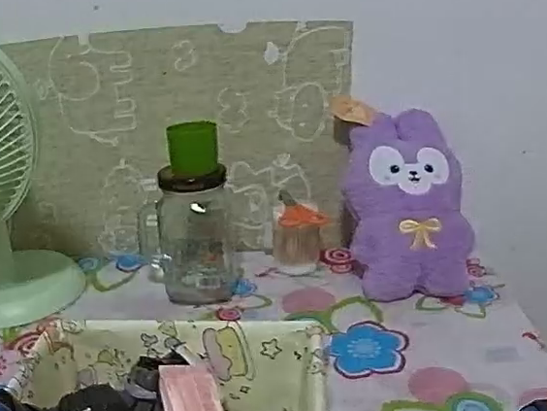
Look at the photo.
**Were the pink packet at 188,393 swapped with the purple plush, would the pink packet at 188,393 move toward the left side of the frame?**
No.

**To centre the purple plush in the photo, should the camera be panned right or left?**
Right.

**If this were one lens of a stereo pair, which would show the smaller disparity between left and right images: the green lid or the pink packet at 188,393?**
The green lid.

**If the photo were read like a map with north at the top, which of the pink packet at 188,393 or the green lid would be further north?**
The green lid.

